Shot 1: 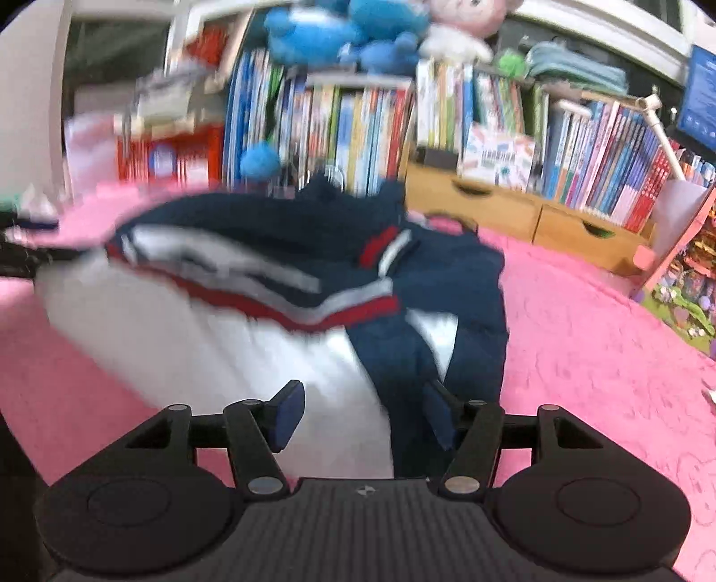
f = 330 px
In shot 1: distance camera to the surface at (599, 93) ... 39.4 cm
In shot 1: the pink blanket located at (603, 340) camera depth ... 29.4 cm
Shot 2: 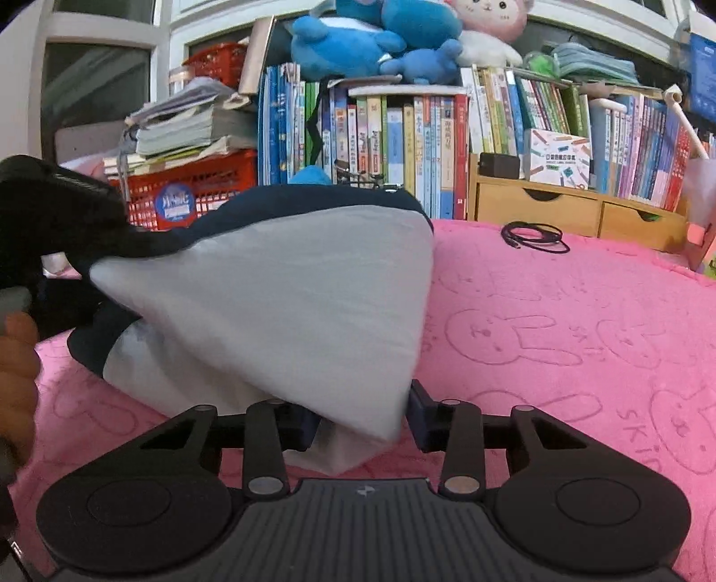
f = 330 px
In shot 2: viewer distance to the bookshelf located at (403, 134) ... 51.8 cm
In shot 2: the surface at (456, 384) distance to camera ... 19.0 cm
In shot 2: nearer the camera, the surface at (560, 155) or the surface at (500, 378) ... the surface at (500, 378)
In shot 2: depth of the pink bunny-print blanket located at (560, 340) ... 22.7 cm
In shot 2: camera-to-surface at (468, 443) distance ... 7.2 cm
